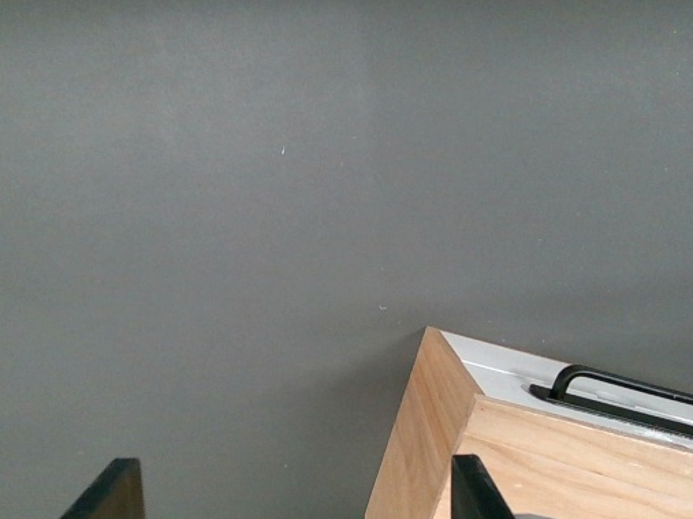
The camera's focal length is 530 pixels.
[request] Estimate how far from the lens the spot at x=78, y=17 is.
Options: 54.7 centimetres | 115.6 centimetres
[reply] 54.7 centimetres
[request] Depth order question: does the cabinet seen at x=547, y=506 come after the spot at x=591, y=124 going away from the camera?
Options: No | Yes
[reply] No
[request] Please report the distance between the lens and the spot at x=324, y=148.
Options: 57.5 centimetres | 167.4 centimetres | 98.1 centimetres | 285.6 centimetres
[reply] 57.5 centimetres
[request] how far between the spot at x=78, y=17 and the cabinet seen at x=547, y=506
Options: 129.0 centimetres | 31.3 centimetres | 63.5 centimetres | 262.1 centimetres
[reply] 63.5 centimetres
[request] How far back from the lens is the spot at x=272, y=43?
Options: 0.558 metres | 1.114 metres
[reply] 0.558 metres
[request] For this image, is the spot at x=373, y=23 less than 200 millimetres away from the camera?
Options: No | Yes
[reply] No
